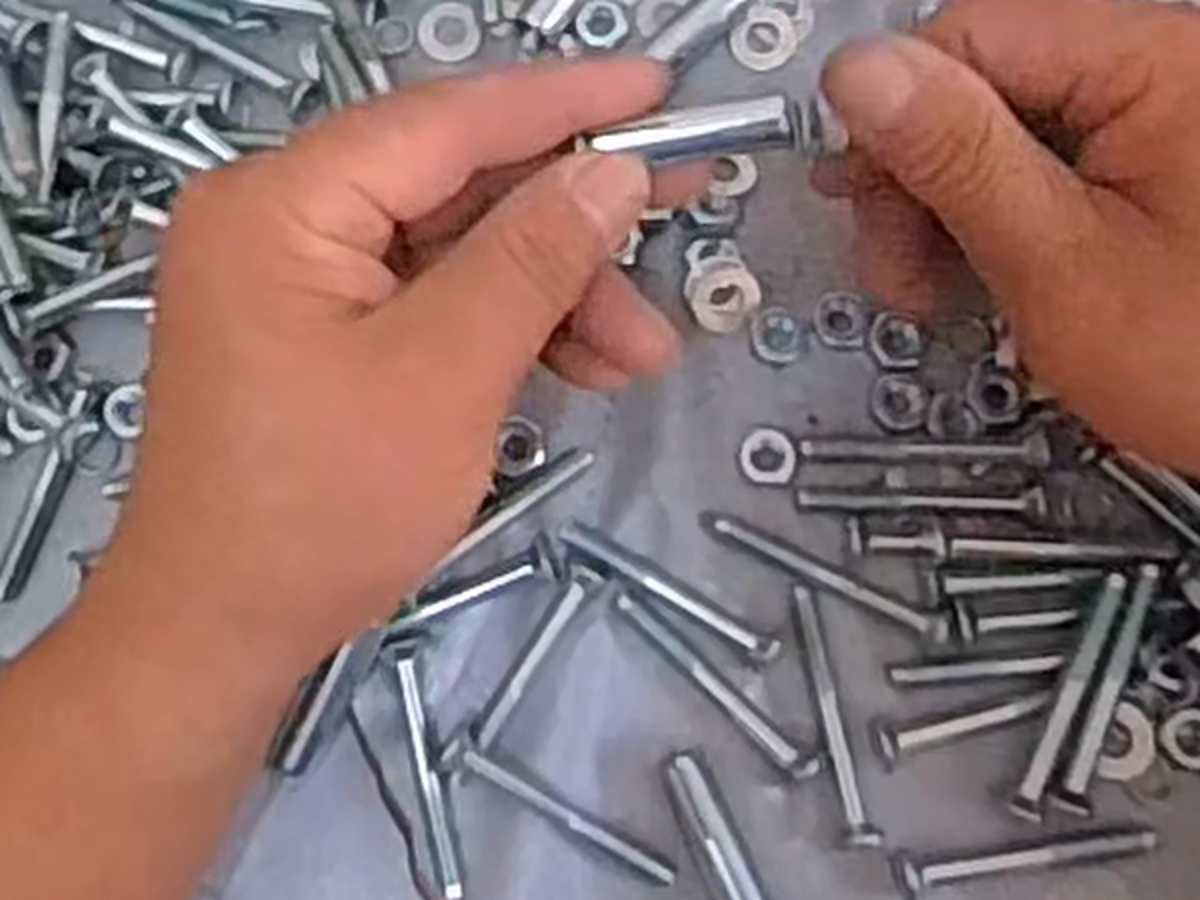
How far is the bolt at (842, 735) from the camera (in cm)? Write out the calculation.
Edges: (793, 585), (868, 851)
Real size ≈ 6.1 cm
Apparent size = √((868 − 793)² + (851 − 585)²) = 276 px
Focal length ≈ 1540 px
Distance from the camera = focal length × real size ÷ apparent size = 1540 × 6.1 ÷ 276 = 34.0 cm
